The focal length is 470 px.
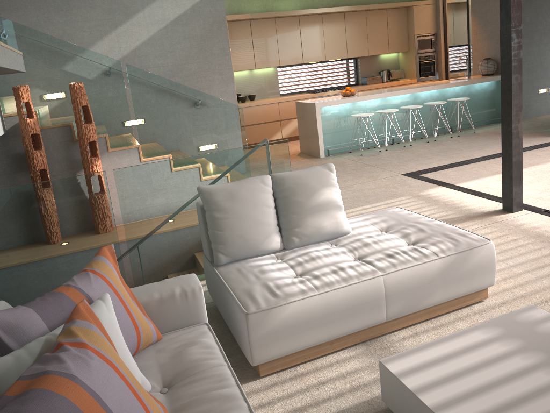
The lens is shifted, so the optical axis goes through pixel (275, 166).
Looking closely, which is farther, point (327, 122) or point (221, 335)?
point (327, 122)

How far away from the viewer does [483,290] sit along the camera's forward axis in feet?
9.52

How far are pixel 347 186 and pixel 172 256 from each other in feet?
9.51

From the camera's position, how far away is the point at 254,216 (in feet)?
9.70

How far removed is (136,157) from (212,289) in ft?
8.97

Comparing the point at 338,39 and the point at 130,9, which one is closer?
the point at 130,9

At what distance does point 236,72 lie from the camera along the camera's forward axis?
9.75 metres

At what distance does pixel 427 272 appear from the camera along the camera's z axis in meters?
2.67

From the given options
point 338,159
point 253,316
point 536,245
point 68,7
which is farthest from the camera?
point 338,159

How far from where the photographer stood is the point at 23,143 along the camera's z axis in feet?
15.6

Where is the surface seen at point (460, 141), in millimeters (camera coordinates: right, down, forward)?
(3046, -408, 7791)

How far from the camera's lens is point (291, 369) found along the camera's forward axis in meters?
2.49

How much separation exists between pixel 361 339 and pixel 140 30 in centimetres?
529

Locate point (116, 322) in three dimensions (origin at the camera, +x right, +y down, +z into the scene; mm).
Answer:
(-599, 590, 1793)

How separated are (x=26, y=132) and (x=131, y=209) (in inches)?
81.0

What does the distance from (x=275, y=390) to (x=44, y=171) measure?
3.67m

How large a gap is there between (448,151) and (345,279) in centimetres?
522

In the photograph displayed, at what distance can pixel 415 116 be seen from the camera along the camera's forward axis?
8.50 m

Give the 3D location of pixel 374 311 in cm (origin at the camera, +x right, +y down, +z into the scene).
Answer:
(54, 78, 257)

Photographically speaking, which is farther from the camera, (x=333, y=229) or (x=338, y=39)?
(x=338, y=39)

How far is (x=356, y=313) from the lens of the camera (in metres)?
2.53

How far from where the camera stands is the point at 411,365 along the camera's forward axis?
2023 mm

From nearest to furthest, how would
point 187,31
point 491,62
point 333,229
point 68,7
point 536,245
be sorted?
point 333,229 → point 536,245 → point 68,7 → point 187,31 → point 491,62
